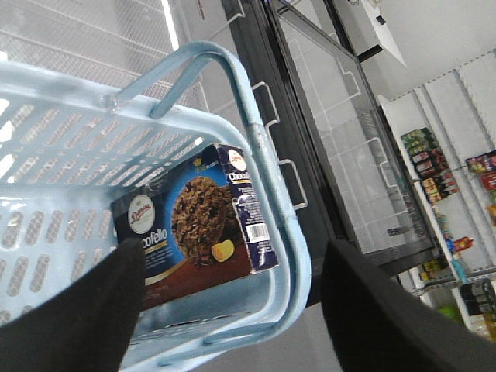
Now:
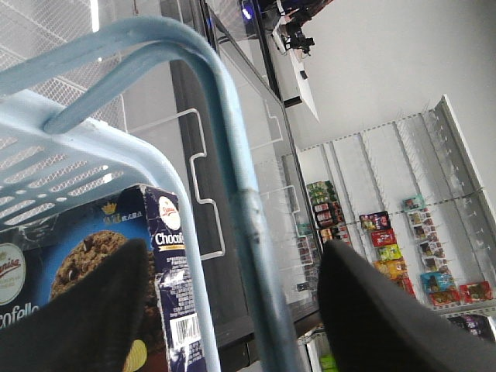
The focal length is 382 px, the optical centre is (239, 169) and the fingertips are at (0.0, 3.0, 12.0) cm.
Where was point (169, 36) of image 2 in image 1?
[206, 49]
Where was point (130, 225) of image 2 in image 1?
[212, 170]
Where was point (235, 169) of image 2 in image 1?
[246, 115]
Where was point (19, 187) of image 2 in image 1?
[141, 157]
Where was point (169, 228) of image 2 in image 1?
[237, 169]
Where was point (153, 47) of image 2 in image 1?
[200, 56]
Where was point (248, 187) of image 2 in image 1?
[253, 122]
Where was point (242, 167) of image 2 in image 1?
[249, 112]
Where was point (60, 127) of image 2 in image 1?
[160, 113]
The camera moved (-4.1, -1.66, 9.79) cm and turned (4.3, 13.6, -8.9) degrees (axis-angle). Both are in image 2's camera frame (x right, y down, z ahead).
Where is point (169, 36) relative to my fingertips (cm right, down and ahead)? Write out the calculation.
Match in image 1: (206, 49)
Lens distortion: small
With the camera's turn undone = (206, 49) rotated by (-4.3, -13.6, 8.9) degrees = (131, 64)
Parallax in x = 131 − 169 = -38 px
Pixels from centre = 131 − 239 = -108 px
Depth = (focal length × move right − pixels from centre × move ahead) / parallax = (382 × (-4.1) − (-108) × 9.79) / (-38) = (-1566.2 − (-1057.32)) / (-38) = -508.88 / (-38) = 13.4 cm
Right of the camera = (x − centre x) × depth / focal length = (169 − 239) × 13.4 / 382 = -2.5 cm
Down from the camera = (y − centre y) × depth / focal length = (36 − 169) × 13.4 / 382 = -4.7 cm
From the fingertips = (right, down, depth) − fingertips = (-2.5, -4.7, 13.4) − (0.0, 3.0, 12.0) = (-2.5, -7.7, 1.4) cm
Between the fingers? no
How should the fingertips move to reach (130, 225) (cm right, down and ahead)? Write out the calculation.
Match in image 1: (212, 170)
Lens distortion: small
With the camera's turn undone = (212, 170) rotated by (-4.3, -13.6, 8.9) degrees = (116, 188)
Parallax in y = 188 − 225 = -37 px
Pixels from centre = 188 − 169 = 19 px
Depth = (focal length × move down − pixels from centre × move ahead) / parallax = (382 × (-1.66) − 19 × 9.79) / (-37) = (-634.12 − 186.01) / (-37) = -820.13 / (-37) = 22.2 cm
Right of the camera = (x − centre x) × depth / focal length = (130 − 239) × 22.2 / 382 = -6.3 cm
Down from the camera = (y − centre y) × depth / focal length = (225 − 169) × 22.2 / 382 = 3.3 cm
From the fingertips = (right, down, depth) − fingertips = (-6.3, 3.3, 22.2) − (0.0, 3.0, 12.0) = (-6.3, 0.3, 10.2) cm
Between the fingers? no
